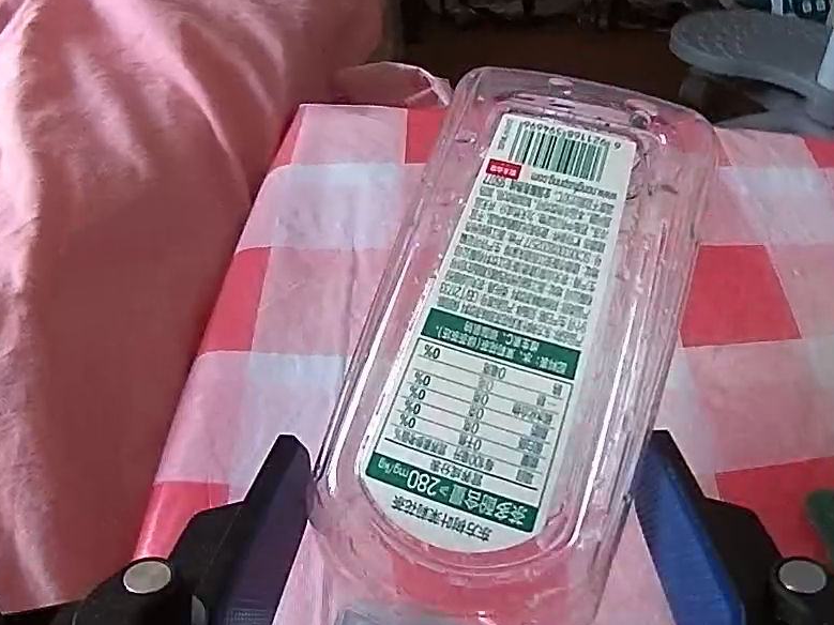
What's the real length of the white label at (463,445), longest dimension? I need it in meters. No need to be exact.
Answer: 0.08 m
